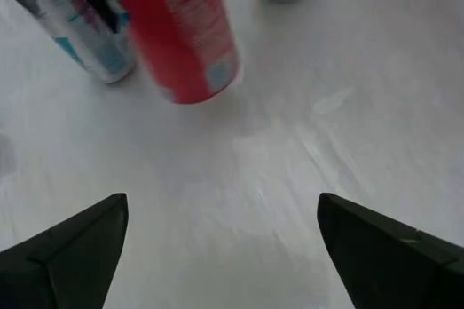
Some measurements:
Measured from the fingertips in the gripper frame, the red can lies 2.2 centimetres to the left, 6.8 centimetres up and 9.6 centimetres forward.
